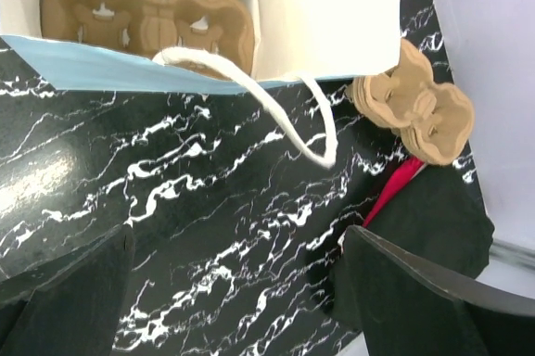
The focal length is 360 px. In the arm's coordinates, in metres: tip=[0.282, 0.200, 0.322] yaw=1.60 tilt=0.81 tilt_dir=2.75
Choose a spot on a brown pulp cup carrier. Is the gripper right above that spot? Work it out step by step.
Brown pulp cup carrier: pixel (157, 24)
Going straight down, the gripper lands at: (137, 166)
Error right in the picture: about 0.020 m
Error up in the picture: about 0.149 m
Picture right, in the arm's axes = (cos(yaw), sin(yaw)) = (cos(1.60), sin(1.60)) = (-0.029, 1.000)
Picture up, in the arm's axes = (-sin(yaw), cos(yaw)) = (-1.000, -0.029)
Move = error right * picture right + error up * picture up = 0.020 * (-0.029, 1.000) + 0.149 * (-1.000, -0.029) = (-0.150, 0.016) m
Target = tip + move = (0.282, 0.200) + (-0.150, 0.016) = (0.132, 0.216) m
Length of the move = sqrt((-0.150)^2 + 0.016^2) = 0.151 m
Lined up (within 0.02 m)? 0.151 >= 0.02, so no
